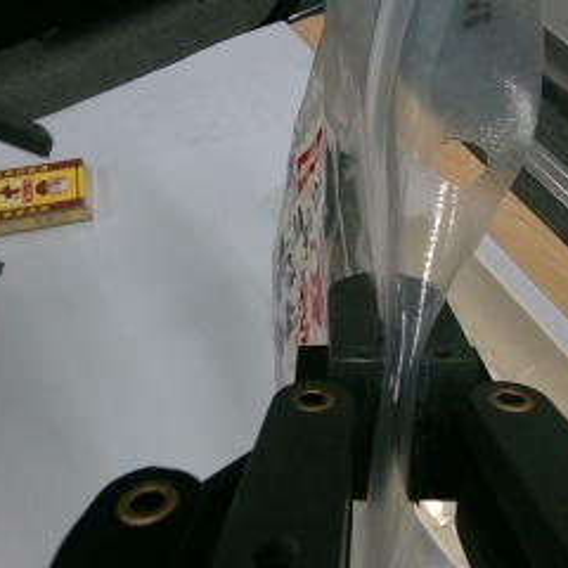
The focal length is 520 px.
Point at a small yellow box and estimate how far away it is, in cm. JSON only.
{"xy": [27, 197], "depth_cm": 47.5}
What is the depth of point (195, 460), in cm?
39.8
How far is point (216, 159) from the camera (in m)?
0.531
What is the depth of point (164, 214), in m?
0.499
